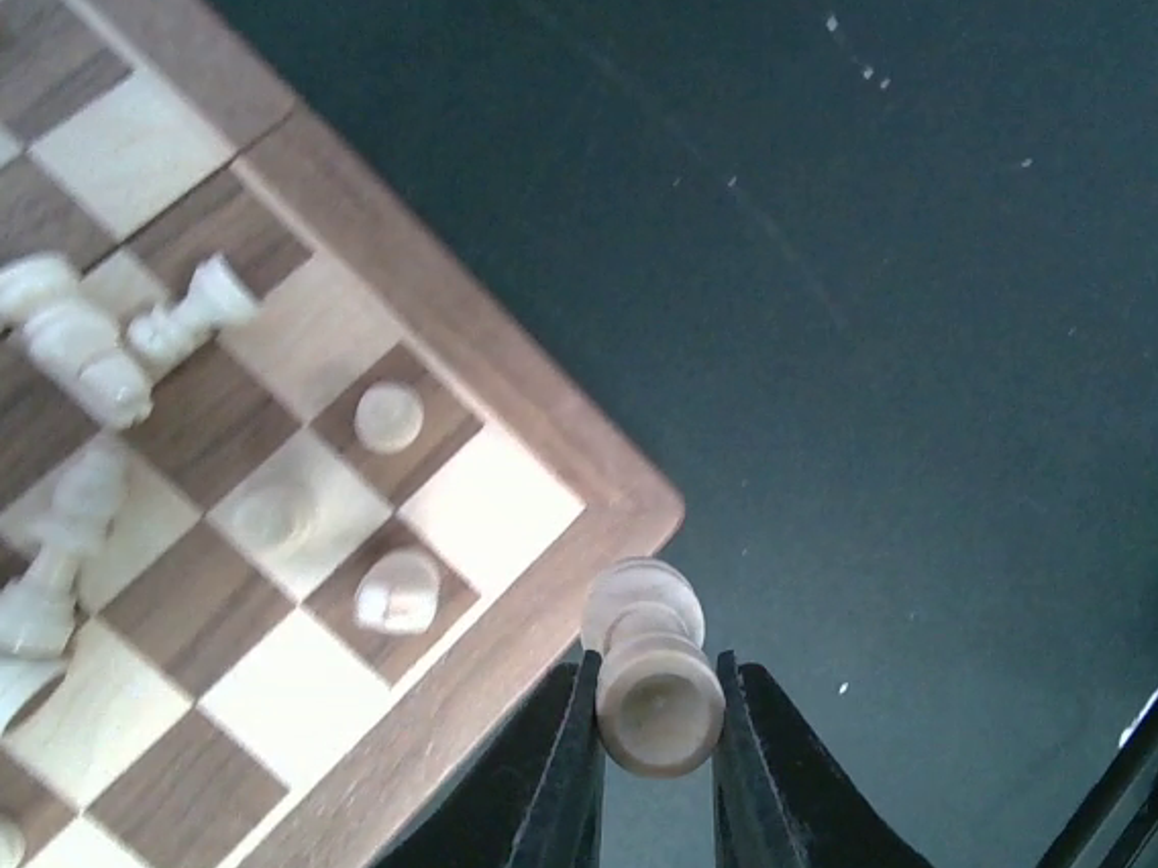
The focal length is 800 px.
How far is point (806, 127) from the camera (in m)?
0.261
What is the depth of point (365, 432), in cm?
18.8
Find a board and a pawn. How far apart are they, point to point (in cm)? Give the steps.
Board: pixel (233, 742), depth: about 18.2 cm
Pawn: pixel (166, 335), depth: about 17.6 cm
Offset in the image plane: about 9.4 cm
Depth offset = 18.2 - 17.6 = 0.6 cm
Straight-line distance = sqrt(offset in the image plane^2 + depth offset^2) = sqrt(9.4^2 + 0.6^2) = 9.4 cm
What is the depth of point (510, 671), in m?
0.200
